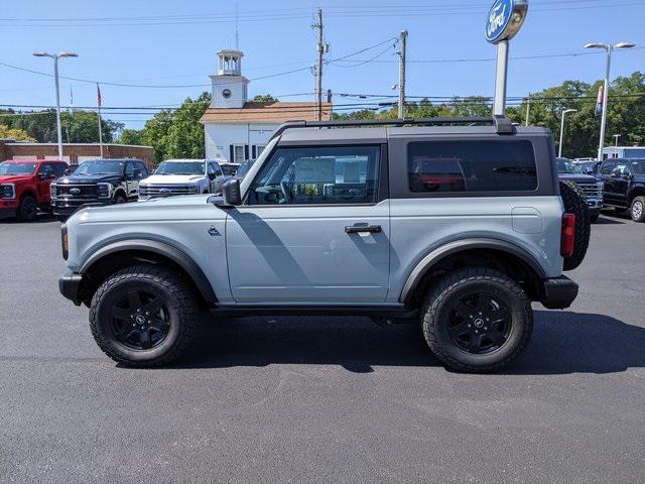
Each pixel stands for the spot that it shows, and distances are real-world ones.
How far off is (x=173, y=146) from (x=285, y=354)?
64.1m

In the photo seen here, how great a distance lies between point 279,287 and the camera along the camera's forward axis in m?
4.48

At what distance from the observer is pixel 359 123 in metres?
4.74

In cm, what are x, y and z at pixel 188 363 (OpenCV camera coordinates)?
(-117, 107, 475)

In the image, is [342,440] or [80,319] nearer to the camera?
[342,440]

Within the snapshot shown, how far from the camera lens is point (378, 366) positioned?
4688 mm

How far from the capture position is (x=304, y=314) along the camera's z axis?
4.60 m

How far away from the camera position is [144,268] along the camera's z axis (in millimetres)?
4605

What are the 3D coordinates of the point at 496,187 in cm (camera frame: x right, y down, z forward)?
(141, -45, 438)

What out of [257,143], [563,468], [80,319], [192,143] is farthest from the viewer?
[192,143]

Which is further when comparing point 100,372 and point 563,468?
point 100,372

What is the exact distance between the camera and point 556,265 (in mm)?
4352

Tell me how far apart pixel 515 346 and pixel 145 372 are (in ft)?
10.1

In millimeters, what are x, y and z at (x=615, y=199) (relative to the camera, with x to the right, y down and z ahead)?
(9058, -1325, 16719)

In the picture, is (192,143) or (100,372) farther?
(192,143)

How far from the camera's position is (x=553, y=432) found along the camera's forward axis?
3.53 meters

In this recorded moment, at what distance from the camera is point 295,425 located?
3637 millimetres

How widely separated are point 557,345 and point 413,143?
2.47m

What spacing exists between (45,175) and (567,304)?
1689 centimetres

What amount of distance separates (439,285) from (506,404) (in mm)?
1046

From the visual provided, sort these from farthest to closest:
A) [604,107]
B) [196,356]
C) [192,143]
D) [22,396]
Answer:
[192,143] > [604,107] > [196,356] > [22,396]

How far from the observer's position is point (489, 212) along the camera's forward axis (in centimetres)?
431

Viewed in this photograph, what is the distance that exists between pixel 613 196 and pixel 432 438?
52.4 ft
